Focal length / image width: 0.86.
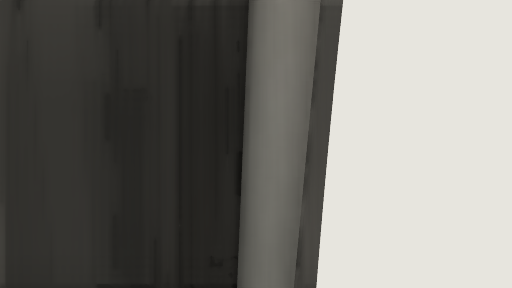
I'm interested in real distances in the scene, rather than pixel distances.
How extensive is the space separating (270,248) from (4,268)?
0.497 metres

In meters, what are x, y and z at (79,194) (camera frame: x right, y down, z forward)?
(-0.063, 0.018, 0.158)

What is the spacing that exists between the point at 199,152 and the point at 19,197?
0.208 meters

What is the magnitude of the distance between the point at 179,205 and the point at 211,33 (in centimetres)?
13.3

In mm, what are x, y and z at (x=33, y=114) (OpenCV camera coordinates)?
(-64, -9, 127)

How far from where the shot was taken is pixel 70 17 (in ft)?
0.465

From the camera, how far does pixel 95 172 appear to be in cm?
16.9

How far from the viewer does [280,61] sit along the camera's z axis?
0.514 meters

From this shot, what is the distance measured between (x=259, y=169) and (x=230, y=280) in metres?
0.145

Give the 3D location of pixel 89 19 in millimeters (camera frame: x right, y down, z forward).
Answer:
(-58, -44, 154)

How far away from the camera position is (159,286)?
0.861 ft

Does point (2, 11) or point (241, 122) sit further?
point (241, 122)

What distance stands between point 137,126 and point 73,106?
5.8 centimetres

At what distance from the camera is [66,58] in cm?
14.2

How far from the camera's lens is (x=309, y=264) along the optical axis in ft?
0.101

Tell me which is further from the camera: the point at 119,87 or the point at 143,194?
the point at 143,194

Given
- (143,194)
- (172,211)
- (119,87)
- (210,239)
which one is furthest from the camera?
(210,239)

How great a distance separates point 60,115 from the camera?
5.56 inches

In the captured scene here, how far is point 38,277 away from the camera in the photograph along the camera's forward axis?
137 millimetres

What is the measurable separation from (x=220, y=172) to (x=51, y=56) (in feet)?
0.966

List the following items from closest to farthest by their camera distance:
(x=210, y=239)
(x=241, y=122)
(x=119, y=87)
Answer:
(x=119, y=87)
(x=210, y=239)
(x=241, y=122)

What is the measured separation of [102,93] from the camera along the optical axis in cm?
16.8

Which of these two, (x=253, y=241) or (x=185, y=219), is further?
(x=253, y=241)
